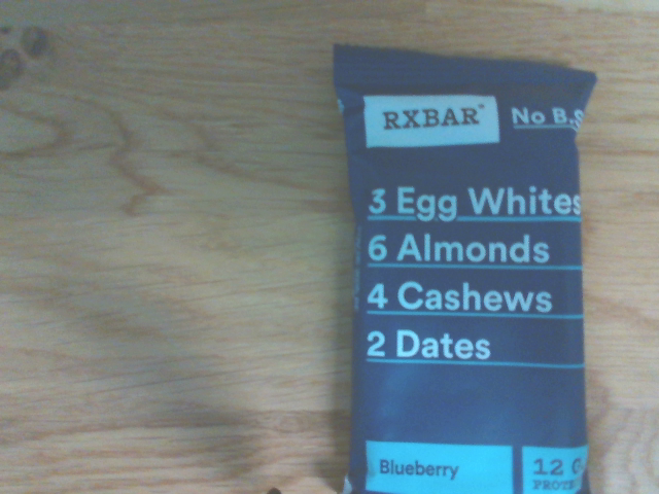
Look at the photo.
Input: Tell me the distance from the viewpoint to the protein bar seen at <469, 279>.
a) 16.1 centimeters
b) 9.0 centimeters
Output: a
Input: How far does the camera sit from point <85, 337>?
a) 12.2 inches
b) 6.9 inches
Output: b
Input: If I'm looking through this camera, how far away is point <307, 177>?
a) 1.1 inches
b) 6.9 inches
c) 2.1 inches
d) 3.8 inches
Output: b
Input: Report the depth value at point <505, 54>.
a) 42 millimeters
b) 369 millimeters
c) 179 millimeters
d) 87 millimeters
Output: c
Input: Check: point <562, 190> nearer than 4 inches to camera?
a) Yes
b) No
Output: b
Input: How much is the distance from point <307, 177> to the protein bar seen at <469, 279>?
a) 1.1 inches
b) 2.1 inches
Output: b
